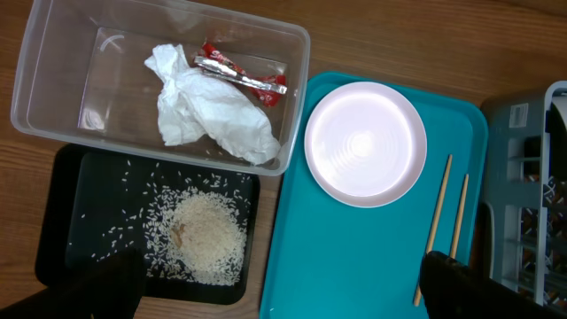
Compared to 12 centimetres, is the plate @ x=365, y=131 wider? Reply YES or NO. YES
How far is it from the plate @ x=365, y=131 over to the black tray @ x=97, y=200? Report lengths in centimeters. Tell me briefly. I get 40.6 centimetres.
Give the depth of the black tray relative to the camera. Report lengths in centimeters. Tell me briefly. I'd estimate 40.7 centimetres.
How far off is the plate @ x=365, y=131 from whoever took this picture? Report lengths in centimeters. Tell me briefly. About 44.5 centimetres.
